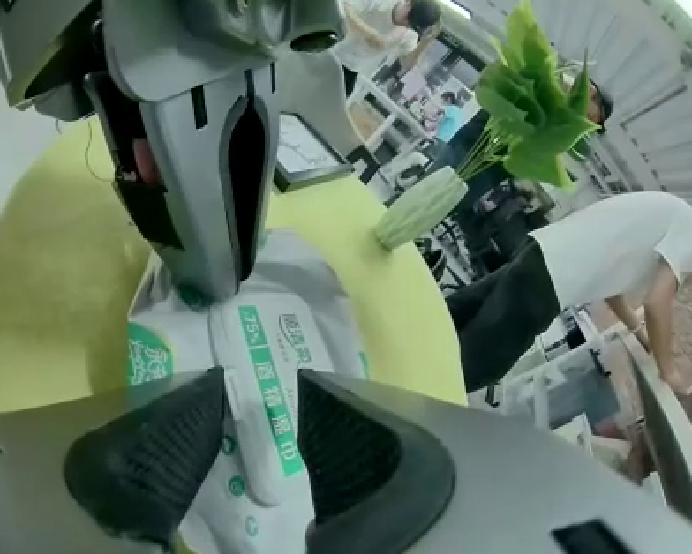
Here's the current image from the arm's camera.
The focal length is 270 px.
Is the point at (262,293) farther from the camera than the wet wipes pack seen at (265,380)? Reply YES or NO. YES
The point at (23,260) is how far from the camera? Round it. About 7 cm from the camera.
How far does the point at (82,99) lie from the point of view of this shot? Round it. The depth is 6 cm.
